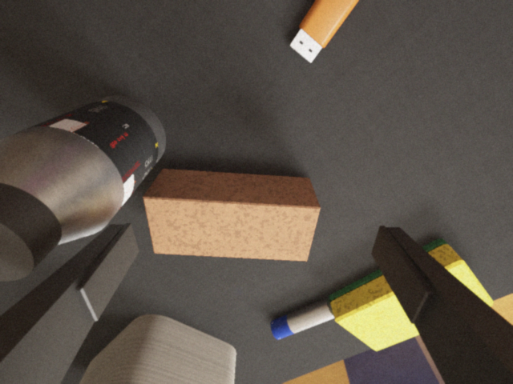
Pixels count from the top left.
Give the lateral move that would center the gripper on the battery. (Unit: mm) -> right 45 millimetres
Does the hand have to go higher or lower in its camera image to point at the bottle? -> up
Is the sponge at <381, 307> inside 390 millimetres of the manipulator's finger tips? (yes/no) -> yes
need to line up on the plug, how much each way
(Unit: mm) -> right 32 millimetres, then up 79 millimetres
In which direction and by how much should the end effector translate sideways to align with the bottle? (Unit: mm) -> left 65 millimetres
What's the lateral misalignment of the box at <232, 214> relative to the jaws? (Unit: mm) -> left 14 millimetres
